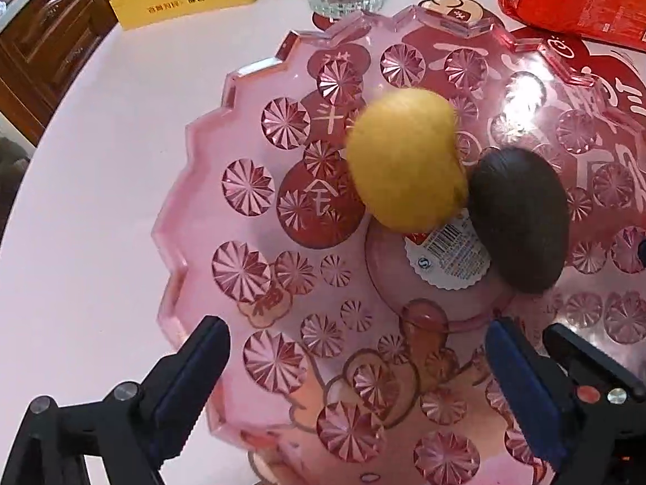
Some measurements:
[request] Ignore everything else; how wide is the pale fruit seen at (406,173)? Tell me briefly.
[reply] Probably around 2.0 inches.
